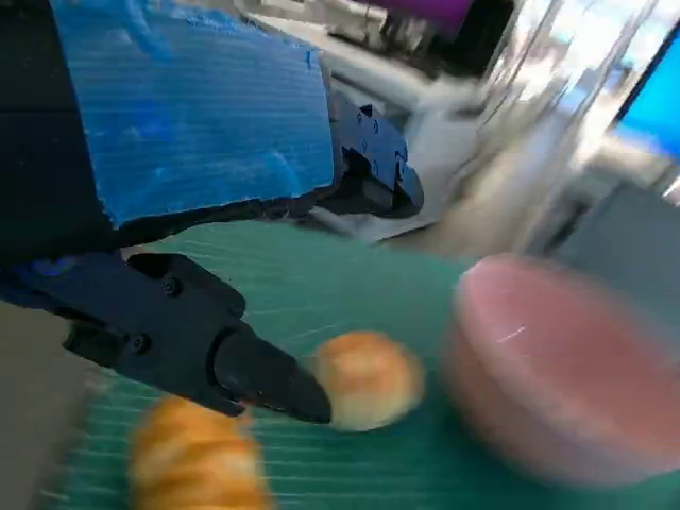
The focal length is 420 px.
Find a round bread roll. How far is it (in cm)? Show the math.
Pixel: (369, 376)
Edges: (354, 332), (386, 425)
Span in pixels = √((386 − 354)² + (425 − 332)²) = 98 px
True span ≈ 6.9 cm
Depth = focal length × true span ÷ span in pixels = 420 × 6.9 ÷ 98 = 29.6 cm
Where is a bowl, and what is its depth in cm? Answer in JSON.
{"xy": [558, 374], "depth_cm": 40.1}
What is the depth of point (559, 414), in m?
0.242
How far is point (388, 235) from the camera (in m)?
2.090
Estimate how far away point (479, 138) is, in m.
2.247
